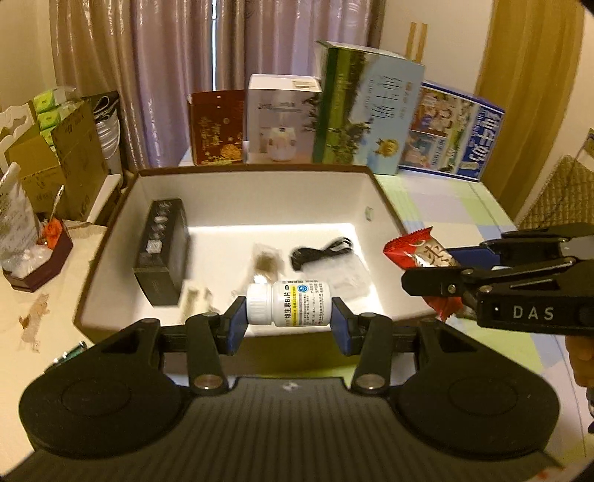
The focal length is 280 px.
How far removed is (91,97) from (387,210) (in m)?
1.567

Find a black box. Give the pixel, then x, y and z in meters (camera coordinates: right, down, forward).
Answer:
(162,248), at (-0.147, 0.016, 0.294)

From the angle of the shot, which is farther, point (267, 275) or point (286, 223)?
point (286, 223)

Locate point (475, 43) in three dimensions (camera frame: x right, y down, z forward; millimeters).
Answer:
(513, -532, 494)

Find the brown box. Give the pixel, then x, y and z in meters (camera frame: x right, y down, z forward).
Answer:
(256, 172), at (-0.047, -0.086, 0.372)

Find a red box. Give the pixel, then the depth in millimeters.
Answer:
(214, 128), 498 millimeters

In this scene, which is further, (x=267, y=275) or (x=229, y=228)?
(x=229, y=228)

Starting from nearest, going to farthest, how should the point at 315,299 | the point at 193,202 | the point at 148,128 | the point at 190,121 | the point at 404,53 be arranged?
the point at 315,299 → the point at 193,202 → the point at 190,121 → the point at 404,53 → the point at 148,128

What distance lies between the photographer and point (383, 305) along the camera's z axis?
0.348 metres

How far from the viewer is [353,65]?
1.371 ft

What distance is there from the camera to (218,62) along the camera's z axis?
112.6 cm

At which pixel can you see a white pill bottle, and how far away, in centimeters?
(288, 303), 13.8 centimeters

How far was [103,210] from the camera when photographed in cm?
97.5

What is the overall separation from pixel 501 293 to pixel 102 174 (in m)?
1.393

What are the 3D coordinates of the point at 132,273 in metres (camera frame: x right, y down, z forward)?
(-0.203, 0.049, 0.312)

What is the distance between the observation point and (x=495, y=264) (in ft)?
0.492

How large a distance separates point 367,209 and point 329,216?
2.84 inches

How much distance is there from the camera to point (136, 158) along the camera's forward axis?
139.3 cm

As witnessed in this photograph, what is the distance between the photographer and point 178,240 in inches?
13.07

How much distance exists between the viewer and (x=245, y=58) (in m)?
1.156

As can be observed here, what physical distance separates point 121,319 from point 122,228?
4.32 inches

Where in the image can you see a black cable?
(321, 252)
